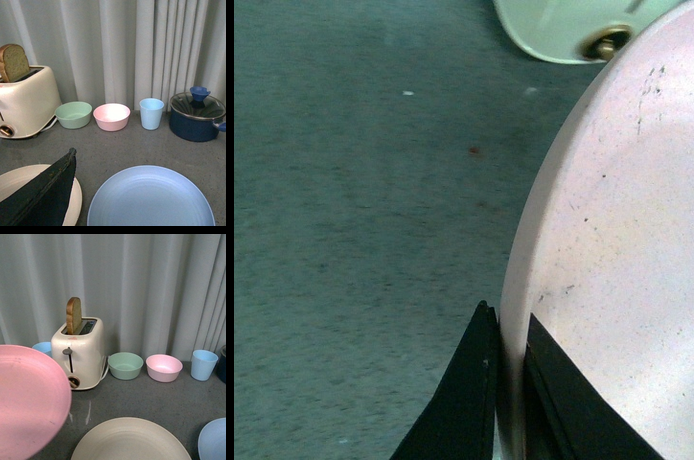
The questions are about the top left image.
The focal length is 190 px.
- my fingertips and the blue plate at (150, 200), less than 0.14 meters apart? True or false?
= false
